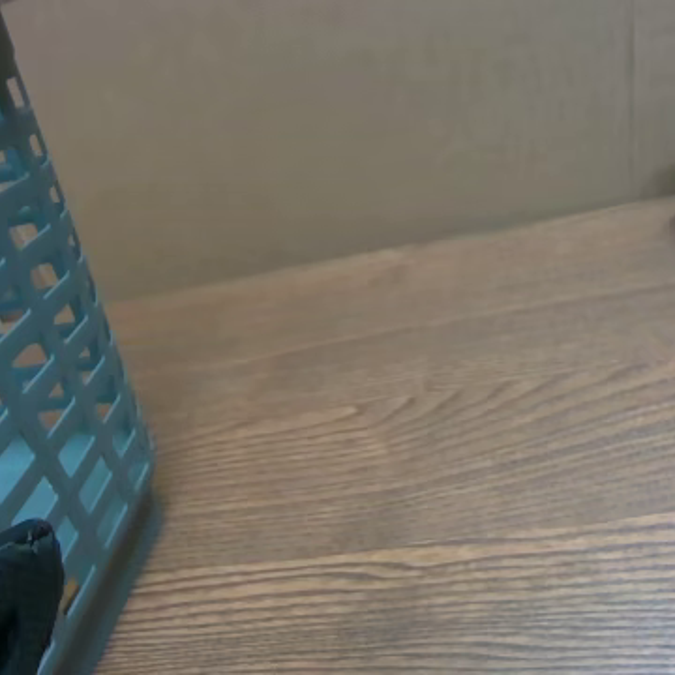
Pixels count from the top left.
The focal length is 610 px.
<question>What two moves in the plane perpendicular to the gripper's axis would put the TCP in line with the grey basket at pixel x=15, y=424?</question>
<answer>left 143 millimetres, down 66 millimetres</answer>
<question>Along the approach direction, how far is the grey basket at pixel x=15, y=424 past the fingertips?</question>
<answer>about 133 millimetres</answer>
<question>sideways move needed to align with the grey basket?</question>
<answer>left 143 millimetres</answer>
